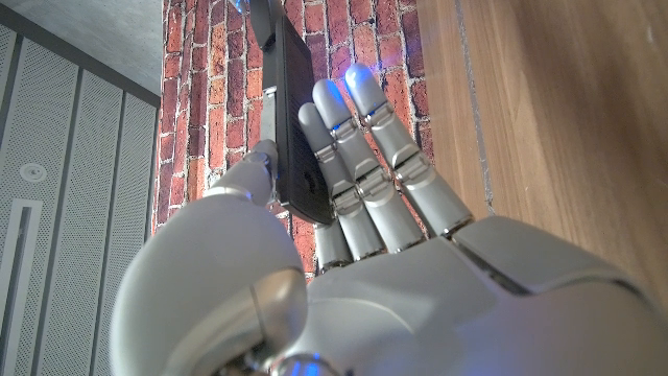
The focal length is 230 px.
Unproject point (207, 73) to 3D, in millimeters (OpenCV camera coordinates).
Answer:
(-411, -375, 785)

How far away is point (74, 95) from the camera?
114.2 centimetres

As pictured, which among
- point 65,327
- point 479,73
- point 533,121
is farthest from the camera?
point 65,327

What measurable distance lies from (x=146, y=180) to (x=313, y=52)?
134.5cm

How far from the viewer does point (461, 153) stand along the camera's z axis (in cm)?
36.4

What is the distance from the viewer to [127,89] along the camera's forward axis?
137.4 cm

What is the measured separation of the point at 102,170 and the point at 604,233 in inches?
68.25

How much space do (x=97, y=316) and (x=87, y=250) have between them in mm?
304

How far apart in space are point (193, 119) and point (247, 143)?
0.754 ft

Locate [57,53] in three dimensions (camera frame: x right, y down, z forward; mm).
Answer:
(-1271, -605, 1091)

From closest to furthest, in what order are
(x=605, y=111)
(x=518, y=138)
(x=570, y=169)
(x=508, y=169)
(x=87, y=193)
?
(x=605, y=111) → (x=570, y=169) → (x=518, y=138) → (x=508, y=169) → (x=87, y=193)

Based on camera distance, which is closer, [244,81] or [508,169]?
[508,169]

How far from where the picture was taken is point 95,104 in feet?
4.001

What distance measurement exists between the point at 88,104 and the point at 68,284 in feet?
2.648

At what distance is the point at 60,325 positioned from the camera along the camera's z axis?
39.84 inches

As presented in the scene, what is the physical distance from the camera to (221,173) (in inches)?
27.68

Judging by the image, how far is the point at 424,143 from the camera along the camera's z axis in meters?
0.573

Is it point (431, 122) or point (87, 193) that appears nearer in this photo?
point (431, 122)

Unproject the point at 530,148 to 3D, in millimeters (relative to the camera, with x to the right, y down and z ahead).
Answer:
(169, -35, 194)

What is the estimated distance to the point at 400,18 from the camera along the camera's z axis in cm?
63.8

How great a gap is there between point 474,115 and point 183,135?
2.672 feet

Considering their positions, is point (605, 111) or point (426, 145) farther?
point (426, 145)

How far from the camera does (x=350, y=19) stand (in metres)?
0.676
